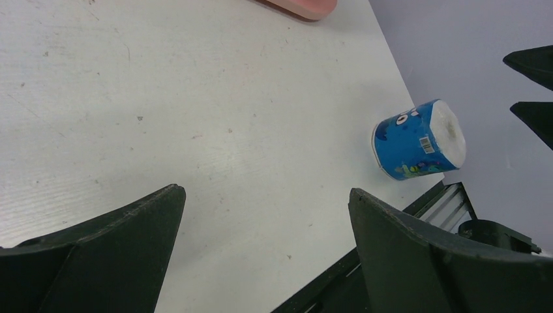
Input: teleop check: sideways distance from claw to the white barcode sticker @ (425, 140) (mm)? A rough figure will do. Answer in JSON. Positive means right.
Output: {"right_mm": 220}
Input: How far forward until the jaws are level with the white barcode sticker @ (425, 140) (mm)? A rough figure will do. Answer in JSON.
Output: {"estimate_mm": 199}
